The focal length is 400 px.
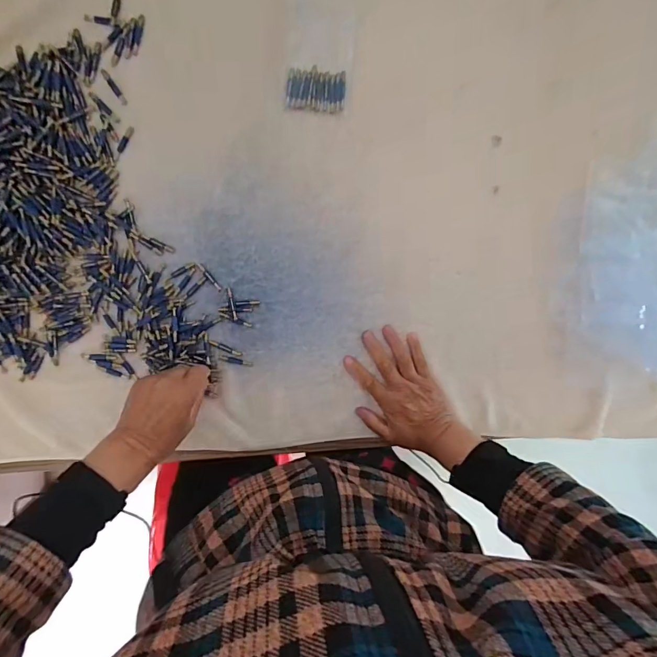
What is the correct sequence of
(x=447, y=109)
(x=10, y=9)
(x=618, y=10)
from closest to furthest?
(x=10, y=9) → (x=618, y=10) → (x=447, y=109)

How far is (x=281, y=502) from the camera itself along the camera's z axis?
0.35 metres

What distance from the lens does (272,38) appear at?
45.1 centimetres

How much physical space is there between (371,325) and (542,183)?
0.28 metres

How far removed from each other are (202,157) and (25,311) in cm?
26.9

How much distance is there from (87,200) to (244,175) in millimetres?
177

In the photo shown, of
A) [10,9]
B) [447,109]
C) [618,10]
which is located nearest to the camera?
[10,9]

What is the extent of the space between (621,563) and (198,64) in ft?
2.00

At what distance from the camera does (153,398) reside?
1.256ft

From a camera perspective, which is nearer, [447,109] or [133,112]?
[133,112]

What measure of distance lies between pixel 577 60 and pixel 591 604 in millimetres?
575

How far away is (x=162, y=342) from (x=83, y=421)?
5.29 inches

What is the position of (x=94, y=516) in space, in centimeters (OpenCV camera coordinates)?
(-20.5, 16.5, 33.2)

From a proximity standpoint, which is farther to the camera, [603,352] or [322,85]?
[603,352]

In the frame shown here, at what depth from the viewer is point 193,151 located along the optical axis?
1.490 ft

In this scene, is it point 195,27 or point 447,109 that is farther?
point 447,109

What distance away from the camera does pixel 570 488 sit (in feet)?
1.27

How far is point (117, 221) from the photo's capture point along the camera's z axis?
0.44 meters

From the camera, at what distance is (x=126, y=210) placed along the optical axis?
44.4cm

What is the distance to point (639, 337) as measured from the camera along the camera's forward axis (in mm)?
546

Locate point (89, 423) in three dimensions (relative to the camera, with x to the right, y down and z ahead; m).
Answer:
(-0.285, 0.113, 0.455)

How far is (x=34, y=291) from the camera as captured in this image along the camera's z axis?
43.2 cm

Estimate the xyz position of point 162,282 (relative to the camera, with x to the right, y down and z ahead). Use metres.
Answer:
(-0.196, -0.053, 0.459)
